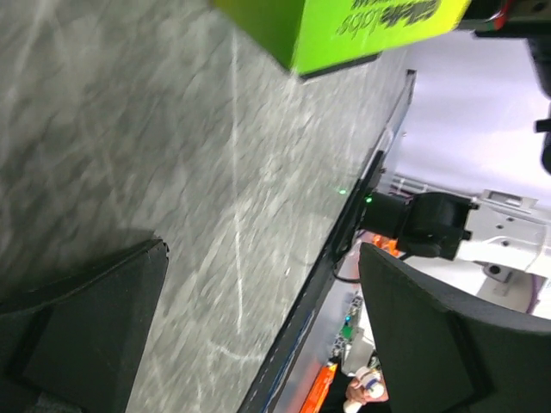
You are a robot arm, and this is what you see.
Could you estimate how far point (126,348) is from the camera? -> 11.1 cm.
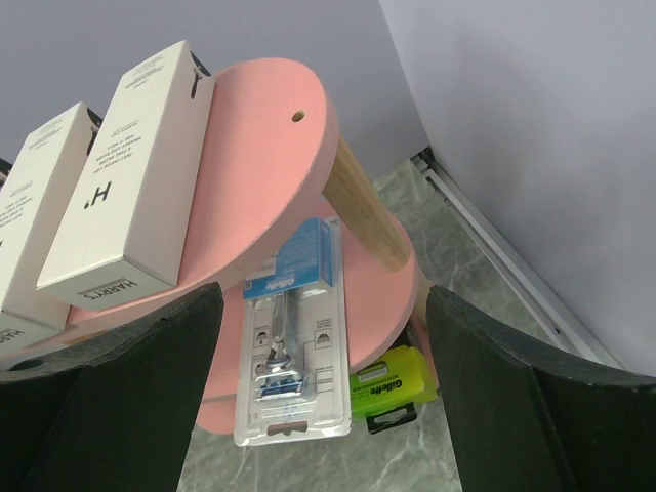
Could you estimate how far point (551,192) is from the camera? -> 34.6 cm.
